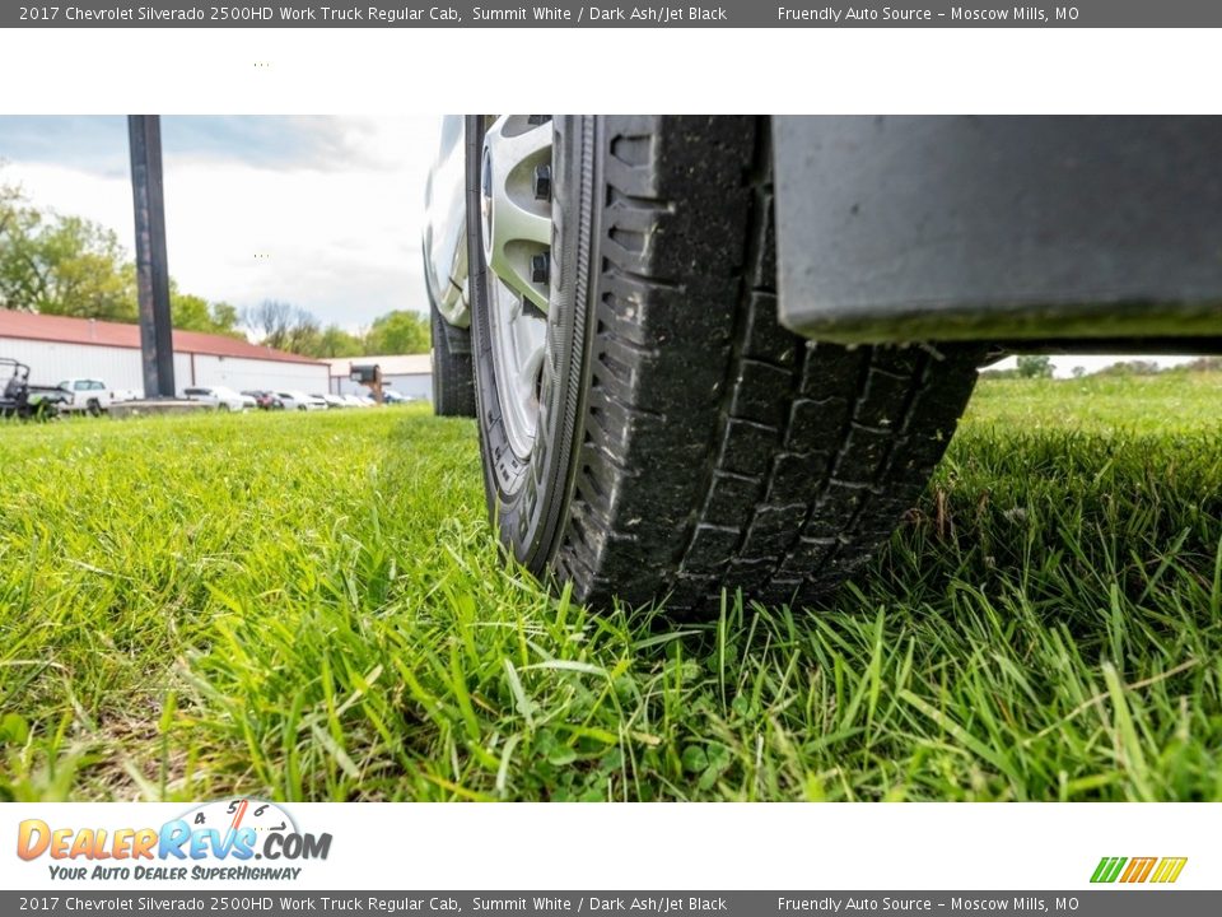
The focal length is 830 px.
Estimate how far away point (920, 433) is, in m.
0.718
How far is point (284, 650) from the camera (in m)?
0.742
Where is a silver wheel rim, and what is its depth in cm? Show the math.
Position in the image: (518, 263)
Endpoints: (516, 115), (518, 456)
Apparent size = √((518 − 516)² + (456 − 115)²) = 341 px
Real size ≈ 45.4 cm
Distance = focal length × real size / apparent size = 830 × 45.4 / 341 = 110.5 cm
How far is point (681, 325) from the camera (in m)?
0.641
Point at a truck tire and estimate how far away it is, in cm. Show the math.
Position in the image: (685, 380)
Endpoints: (502, 120), (826, 594)
Apparent size = √((826 − 502)² + (594 − 120)²) = 574 px
Real size ≈ 48.6 cm
Distance = focal length × real size / apparent size = 830 × 48.6 / 574 = 70.3 cm
